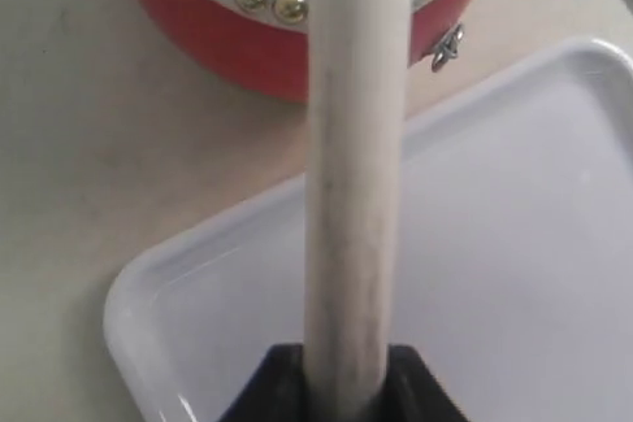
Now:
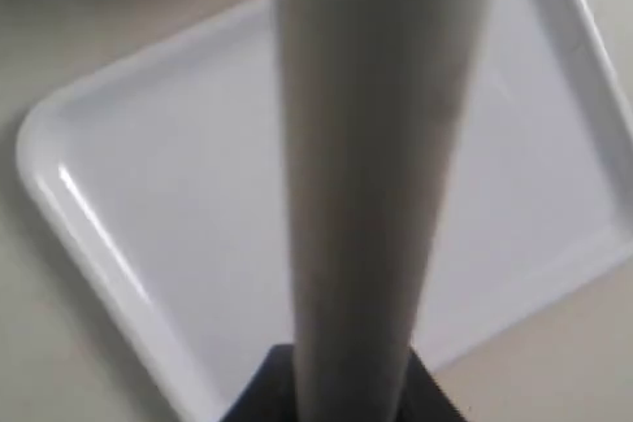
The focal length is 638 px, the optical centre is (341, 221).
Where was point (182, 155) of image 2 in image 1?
[266, 310]
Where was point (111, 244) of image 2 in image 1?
[191, 405]
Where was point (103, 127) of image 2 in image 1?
[190, 284]
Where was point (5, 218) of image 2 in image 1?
[88, 379]
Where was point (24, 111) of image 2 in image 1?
[114, 270]
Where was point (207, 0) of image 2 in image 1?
[294, 158]
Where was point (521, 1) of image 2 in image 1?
[610, 148]
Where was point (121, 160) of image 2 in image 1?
[206, 317]
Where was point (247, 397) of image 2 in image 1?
on the gripper
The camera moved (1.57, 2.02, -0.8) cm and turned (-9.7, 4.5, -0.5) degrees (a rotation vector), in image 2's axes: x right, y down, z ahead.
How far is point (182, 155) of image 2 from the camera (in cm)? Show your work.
Match in image 1: (266, 310)
Lens distortion: small
With the camera's turn undone = (266, 310) rotated by (9.7, -4.5, 0.5) degrees = (215, 201)
Shift in y = 201 - 155 = 46 px
Pixels from centre = 201 - 221 = -20 px
Depth = (focal length · move down - pixels from centre · move ahead) / shift = (638 · 2.02 - (-20) · (-0.8)) / 46 = (1288.76 - 16) / 46 = 1272.76 / 46 = 27.7 cm
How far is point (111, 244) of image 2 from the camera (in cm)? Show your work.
Match in image 1: (191, 405)
Lens distortion: small
With the camera's turn undone = (191, 405) rotated by (9.7, -4.5, 0.5) degrees = (142, 294)
Shift in y = 294 - 244 = 50 px
Pixels from centre = 294 - 221 = 73 px
Depth = (focal length · move down - pixels from centre · move ahead) / shift = (638 · 2.02 - 73 · (-0.8)) / 50 = (1288.76 - (-58.4)) / 50 = 1347.16 / 50 = 26.9 cm
